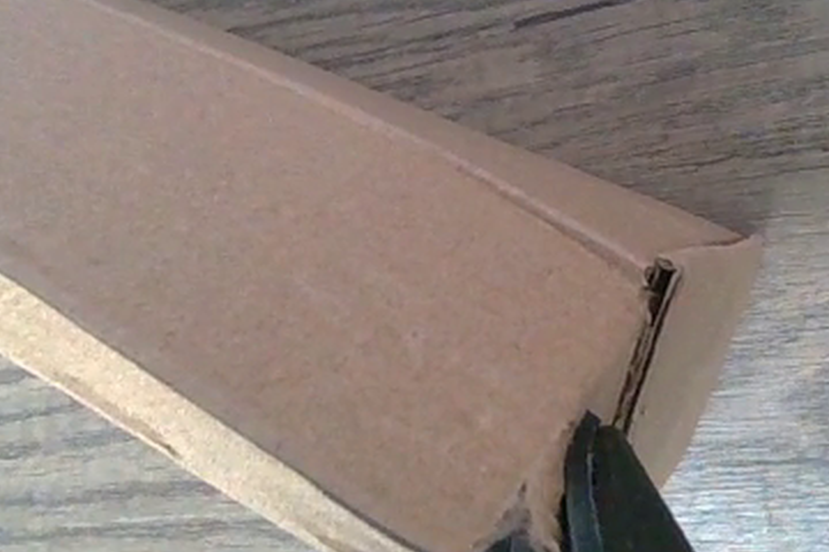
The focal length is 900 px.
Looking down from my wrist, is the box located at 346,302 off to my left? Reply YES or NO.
YES.
